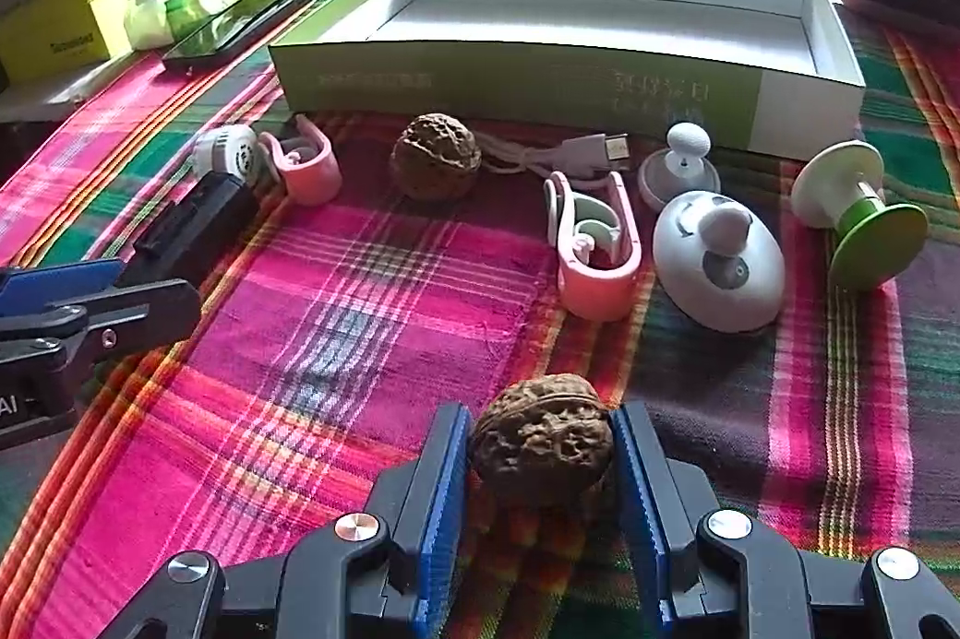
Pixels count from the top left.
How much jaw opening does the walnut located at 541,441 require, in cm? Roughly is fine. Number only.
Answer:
3
